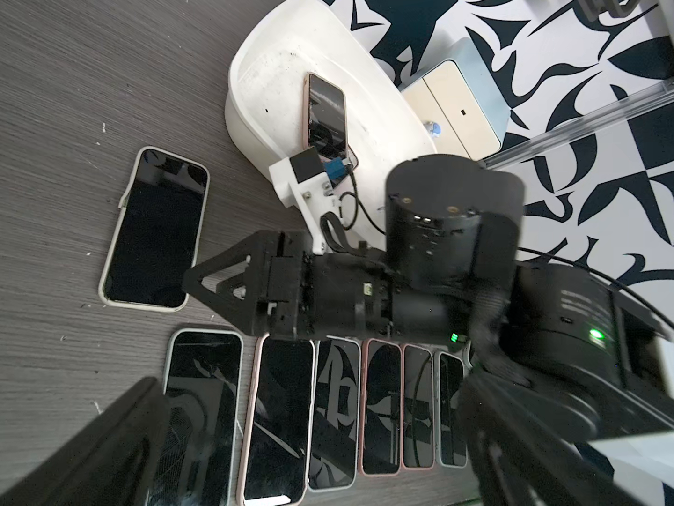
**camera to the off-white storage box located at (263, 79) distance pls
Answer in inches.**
18.2 inches

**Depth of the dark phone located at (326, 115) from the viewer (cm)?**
48.7 centimeters

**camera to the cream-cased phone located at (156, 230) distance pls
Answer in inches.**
12.5 inches

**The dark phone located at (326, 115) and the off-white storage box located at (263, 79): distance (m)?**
0.105 meters

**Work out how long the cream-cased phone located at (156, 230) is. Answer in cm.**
15.7 centimeters

